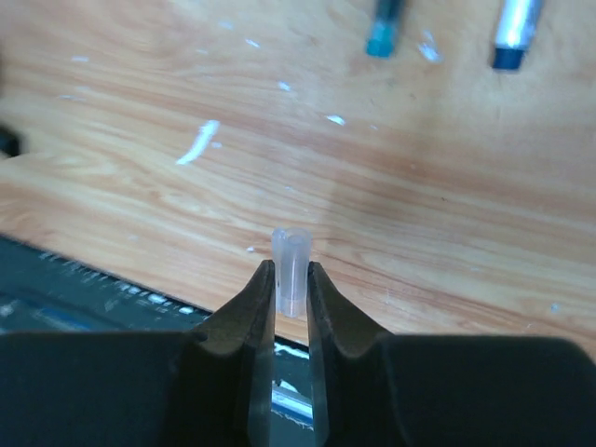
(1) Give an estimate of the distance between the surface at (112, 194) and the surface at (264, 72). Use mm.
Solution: About 123 mm
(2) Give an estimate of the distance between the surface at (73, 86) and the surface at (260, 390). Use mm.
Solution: About 192 mm
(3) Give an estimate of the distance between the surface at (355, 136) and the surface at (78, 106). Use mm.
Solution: About 150 mm
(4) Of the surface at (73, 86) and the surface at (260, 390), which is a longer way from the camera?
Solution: The surface at (73, 86)
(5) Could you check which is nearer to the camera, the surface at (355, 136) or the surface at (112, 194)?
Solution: The surface at (355, 136)
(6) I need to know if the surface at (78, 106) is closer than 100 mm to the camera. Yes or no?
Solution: No
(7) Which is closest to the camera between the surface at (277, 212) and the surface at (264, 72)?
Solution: The surface at (264, 72)
